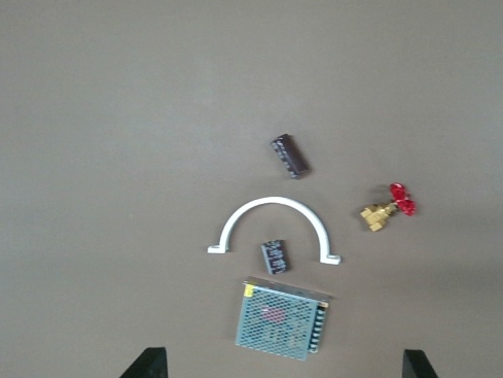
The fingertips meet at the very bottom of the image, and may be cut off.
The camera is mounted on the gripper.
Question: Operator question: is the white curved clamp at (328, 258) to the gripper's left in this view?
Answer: no

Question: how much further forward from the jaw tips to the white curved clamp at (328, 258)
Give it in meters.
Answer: Close to 0.426 meters.

